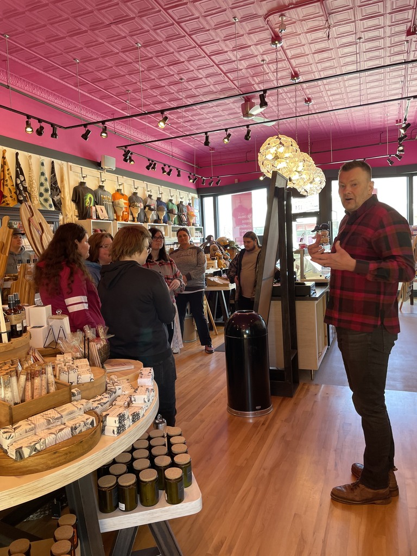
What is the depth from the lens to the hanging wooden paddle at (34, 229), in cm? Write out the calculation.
Edge pixels: (22, 203), (46, 249)
Real span parallel to the image plane ~ 31.7 cm
Apparent span = sqrt((46 - 22)**2 + (249 - 203)**2) = 52 px
Focal length ~ 400 px
Distance = focal length * real span / apparent span = 400 * 31.7 / 52 = 243.8 cm
